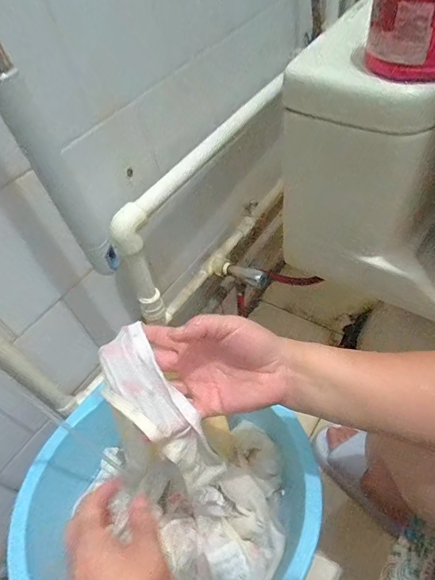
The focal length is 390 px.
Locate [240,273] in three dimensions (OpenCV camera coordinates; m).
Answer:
(0.046, -0.022, 0.715)

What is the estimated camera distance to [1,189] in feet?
1.430

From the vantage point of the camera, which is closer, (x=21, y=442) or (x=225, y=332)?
(x=225, y=332)

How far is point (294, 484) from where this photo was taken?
480 mm

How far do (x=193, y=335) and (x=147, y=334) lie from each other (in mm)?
76

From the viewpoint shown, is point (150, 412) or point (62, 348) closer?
point (150, 412)

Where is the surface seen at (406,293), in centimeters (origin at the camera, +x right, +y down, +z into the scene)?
(27.5, 0.9, 53.7)

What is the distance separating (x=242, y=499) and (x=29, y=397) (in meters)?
0.306

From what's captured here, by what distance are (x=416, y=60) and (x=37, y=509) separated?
2.046ft

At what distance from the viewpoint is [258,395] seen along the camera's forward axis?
32.0 centimetres

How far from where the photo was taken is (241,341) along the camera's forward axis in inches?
12.28

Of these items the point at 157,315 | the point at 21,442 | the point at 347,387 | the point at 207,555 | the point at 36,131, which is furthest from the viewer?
the point at 157,315

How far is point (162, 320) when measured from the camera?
66.7cm

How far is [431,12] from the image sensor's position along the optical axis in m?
0.359

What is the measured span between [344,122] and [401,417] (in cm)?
31.8

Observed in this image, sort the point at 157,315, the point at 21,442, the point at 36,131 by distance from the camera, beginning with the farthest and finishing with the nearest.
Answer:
the point at 157,315 > the point at 21,442 > the point at 36,131

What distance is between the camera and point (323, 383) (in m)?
0.312

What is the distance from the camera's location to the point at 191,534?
443 mm

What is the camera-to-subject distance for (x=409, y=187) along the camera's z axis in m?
0.561

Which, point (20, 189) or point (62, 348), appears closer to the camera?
point (20, 189)

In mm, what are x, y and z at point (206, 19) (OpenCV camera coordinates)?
(-14, -517, 854)

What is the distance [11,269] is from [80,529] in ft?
1.000

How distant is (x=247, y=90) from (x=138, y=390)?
2.419ft
